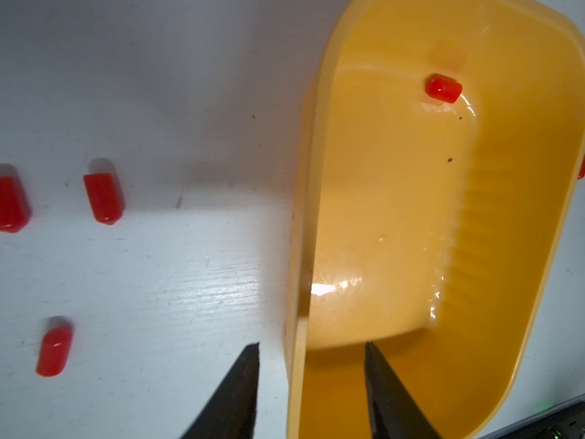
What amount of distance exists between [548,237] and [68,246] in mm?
274

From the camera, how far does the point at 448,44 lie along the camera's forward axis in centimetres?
12.9

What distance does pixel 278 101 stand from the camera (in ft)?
0.47

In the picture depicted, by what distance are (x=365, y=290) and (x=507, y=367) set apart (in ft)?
0.35

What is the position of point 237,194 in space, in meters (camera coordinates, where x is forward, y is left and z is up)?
(0.151, 0.032, 0.014)

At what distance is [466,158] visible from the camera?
17.8 centimetres

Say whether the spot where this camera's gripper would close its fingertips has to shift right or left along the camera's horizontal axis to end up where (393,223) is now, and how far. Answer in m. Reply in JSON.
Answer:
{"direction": "right", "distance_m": 0.068}

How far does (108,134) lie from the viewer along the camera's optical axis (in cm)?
13.1

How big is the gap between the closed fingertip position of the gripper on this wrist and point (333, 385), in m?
0.12

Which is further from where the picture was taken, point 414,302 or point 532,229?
point 414,302

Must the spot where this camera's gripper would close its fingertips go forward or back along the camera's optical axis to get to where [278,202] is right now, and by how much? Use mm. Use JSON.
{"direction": "forward", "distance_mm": 62}

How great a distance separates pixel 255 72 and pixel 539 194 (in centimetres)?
18.6

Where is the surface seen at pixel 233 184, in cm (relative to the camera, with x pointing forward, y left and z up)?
(14.9, 3.4, 2.0)

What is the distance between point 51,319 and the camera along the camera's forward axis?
0.481ft

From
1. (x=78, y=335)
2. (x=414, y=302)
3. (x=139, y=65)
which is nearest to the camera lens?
(x=139, y=65)

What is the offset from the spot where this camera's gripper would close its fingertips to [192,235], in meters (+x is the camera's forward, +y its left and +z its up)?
(0.056, 0.066, 0.040)

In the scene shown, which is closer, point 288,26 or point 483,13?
point 483,13

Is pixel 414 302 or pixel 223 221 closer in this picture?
pixel 223 221

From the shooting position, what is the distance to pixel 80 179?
0.437 feet

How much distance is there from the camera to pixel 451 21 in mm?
112

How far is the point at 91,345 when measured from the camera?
0.15 metres

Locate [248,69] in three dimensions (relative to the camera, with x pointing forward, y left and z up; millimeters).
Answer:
(136, 23, 77)

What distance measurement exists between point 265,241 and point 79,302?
10.6 centimetres

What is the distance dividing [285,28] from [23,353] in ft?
0.72

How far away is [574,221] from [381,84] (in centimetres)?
26.6

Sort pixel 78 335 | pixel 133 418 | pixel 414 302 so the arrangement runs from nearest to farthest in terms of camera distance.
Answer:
pixel 78 335 < pixel 133 418 < pixel 414 302

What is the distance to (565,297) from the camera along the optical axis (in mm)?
261
